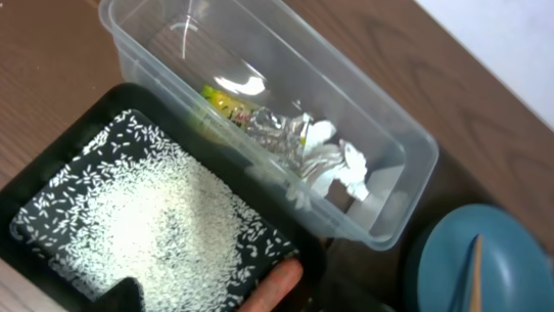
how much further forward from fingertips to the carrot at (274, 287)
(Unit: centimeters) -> Around 17.2 centimeters forward.
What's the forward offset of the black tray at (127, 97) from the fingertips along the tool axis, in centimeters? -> Roughly 25.9 centimeters ahead of the tips.
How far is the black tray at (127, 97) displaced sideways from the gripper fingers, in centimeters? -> It comes to 10.2 centimeters left.
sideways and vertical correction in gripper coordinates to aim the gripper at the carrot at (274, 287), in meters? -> You'd move 0.043 meters right and 0.167 meters down.
